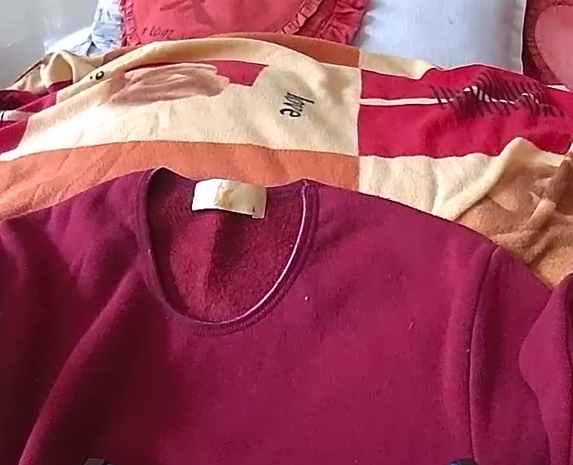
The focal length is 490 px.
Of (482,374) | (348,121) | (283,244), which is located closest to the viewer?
(482,374)

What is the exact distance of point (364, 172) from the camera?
326 millimetres

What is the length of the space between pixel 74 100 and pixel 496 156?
396 millimetres

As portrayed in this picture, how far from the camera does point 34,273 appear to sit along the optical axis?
0.918ft

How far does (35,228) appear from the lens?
30.9 cm

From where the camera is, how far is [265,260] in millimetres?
282

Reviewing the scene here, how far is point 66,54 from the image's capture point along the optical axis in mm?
538

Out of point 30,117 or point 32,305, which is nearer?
point 32,305

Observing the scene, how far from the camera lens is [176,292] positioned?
28.2 centimetres

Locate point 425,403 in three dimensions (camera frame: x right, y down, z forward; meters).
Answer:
(0.067, 0.080, 0.219)

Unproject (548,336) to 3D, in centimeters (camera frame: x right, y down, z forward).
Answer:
(11.9, 4.2, 19.8)

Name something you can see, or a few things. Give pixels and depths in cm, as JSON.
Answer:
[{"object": "white pillow", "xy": [449, 6], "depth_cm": 68.9}]

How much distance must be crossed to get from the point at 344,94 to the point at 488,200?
0.22 metres

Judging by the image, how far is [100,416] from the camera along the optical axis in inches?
8.61

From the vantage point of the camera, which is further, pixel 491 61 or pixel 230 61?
pixel 491 61

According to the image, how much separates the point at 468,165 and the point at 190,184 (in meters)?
0.19

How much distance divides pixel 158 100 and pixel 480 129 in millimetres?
270

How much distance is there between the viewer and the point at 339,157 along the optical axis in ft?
1.14
